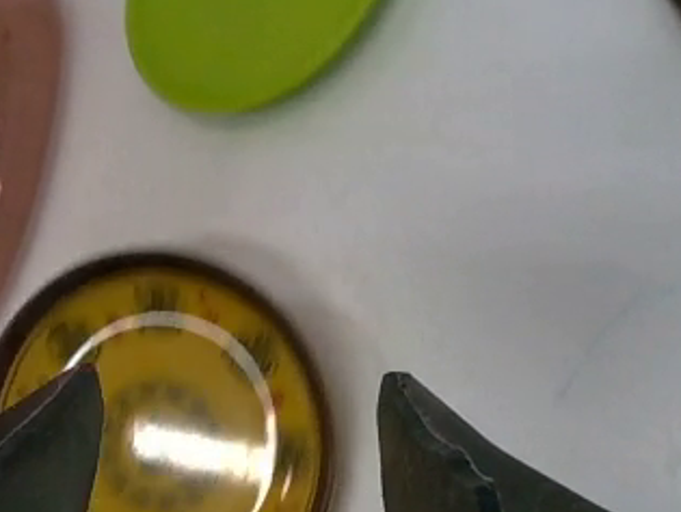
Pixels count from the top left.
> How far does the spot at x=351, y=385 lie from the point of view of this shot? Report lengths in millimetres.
approximately 325 millimetres
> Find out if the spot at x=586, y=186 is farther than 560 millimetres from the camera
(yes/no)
no
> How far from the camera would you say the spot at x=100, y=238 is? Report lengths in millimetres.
approximately 416 millimetres
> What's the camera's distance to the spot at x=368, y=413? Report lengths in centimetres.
approximately 31.9 centimetres
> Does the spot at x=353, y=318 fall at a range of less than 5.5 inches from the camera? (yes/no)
no
